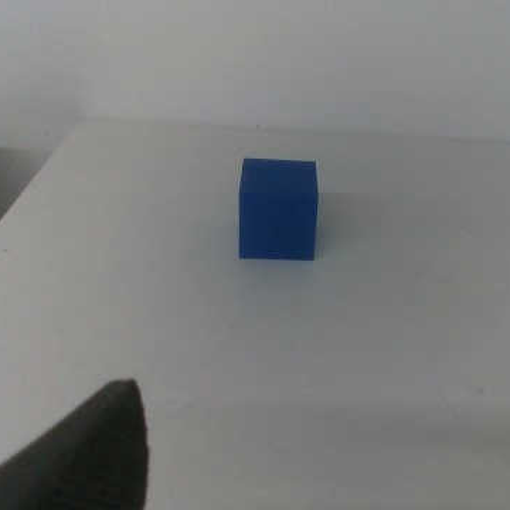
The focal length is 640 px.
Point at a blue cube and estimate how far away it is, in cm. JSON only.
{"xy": [278, 184], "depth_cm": 41.7}
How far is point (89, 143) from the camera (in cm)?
58.2
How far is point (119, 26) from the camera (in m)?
0.577
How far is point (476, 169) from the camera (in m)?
0.588
